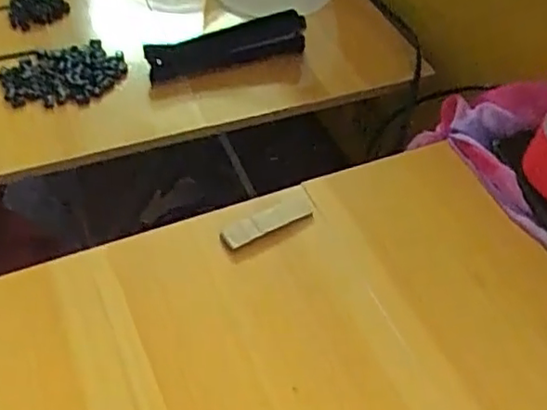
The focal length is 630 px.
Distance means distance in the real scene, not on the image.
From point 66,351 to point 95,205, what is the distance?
70.3 centimetres

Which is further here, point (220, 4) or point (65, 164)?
point (220, 4)

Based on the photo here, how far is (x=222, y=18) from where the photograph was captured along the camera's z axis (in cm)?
92.4

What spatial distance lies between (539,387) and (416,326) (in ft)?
0.337

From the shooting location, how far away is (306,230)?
0.567m

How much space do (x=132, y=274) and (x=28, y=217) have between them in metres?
0.761

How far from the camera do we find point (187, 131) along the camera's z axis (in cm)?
70.3

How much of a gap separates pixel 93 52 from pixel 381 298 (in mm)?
460

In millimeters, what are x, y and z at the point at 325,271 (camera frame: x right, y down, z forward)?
(45, 58, 549)

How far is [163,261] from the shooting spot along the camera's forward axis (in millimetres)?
534

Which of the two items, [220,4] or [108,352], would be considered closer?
[108,352]

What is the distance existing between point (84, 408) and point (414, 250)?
30.2 centimetres

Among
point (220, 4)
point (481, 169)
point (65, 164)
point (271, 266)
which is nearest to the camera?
point (271, 266)

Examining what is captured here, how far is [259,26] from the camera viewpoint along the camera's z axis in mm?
767

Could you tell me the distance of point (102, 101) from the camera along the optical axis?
0.726 metres

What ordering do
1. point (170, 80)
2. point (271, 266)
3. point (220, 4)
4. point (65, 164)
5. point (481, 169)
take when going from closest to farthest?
point (271, 266) < point (481, 169) < point (65, 164) < point (170, 80) < point (220, 4)

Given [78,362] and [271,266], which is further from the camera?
[271,266]

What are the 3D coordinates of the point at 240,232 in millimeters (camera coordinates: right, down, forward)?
(-29, 24, 546)

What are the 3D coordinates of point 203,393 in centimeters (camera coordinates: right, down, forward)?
(-5.1, 13.8, 46.0)

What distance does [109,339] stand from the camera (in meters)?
0.489

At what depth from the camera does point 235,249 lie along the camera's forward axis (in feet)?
1.777

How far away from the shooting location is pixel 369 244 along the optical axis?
22.31 inches

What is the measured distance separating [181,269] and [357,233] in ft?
0.529
